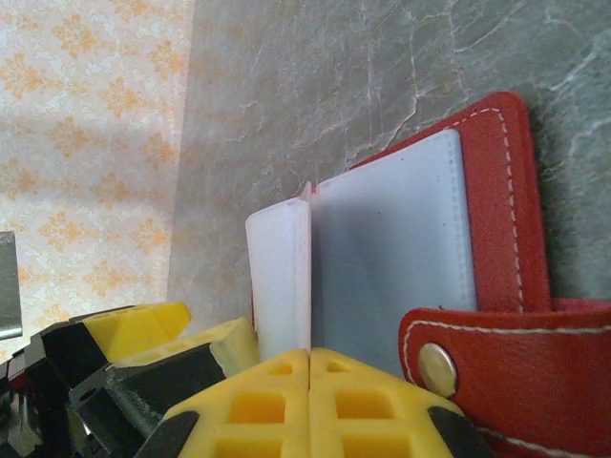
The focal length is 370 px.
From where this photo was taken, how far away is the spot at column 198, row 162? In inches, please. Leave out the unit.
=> 16.7
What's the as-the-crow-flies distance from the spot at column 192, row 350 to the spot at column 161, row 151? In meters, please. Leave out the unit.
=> 0.530
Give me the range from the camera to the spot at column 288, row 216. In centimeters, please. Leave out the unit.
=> 12.9
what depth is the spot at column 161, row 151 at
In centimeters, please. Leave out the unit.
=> 60.6
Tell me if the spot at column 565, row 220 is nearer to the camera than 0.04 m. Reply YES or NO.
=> NO
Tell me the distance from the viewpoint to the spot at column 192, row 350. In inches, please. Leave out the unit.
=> 5.6
